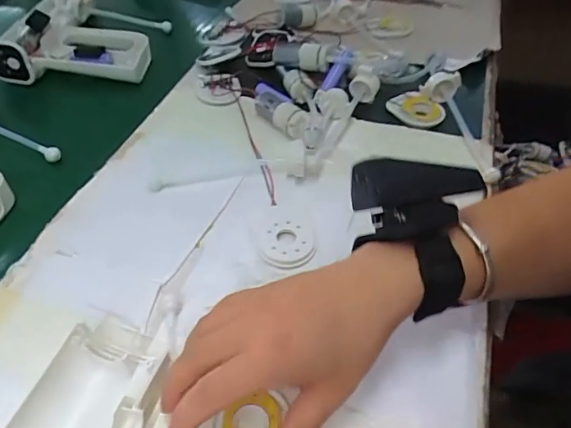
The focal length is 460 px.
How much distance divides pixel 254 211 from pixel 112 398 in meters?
0.17

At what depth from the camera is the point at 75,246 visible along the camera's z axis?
35.0cm

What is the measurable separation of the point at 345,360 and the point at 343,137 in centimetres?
26.1

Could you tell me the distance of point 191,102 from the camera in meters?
0.48

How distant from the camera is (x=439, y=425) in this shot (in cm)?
27.1

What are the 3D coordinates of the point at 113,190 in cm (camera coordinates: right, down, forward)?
(-14.5, -2.0, 38.7)

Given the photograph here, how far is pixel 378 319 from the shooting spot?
24.6 centimetres

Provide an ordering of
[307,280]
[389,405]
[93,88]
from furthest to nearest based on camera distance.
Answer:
1. [93,88]
2. [389,405]
3. [307,280]

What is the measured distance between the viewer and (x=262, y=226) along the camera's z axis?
36.5cm

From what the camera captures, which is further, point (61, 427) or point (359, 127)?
point (359, 127)

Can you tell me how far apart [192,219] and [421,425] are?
22.9cm

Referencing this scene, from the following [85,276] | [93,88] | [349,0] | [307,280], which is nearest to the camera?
[307,280]

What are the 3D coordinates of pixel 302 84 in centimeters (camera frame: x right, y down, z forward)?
(1.8, -13.6, 47.9)

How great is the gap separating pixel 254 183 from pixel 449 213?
0.20 metres

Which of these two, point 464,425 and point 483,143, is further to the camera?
point 483,143

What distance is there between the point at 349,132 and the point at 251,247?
178 mm

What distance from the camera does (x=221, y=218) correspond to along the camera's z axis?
380mm

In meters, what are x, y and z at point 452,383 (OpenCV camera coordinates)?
(0.105, 0.106, 0.288)

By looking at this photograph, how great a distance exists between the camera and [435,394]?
28.3 cm

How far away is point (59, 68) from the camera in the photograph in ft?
1.78

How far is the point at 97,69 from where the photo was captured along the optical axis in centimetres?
53.9

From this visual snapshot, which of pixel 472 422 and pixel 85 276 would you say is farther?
pixel 85 276

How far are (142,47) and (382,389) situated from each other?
475 mm
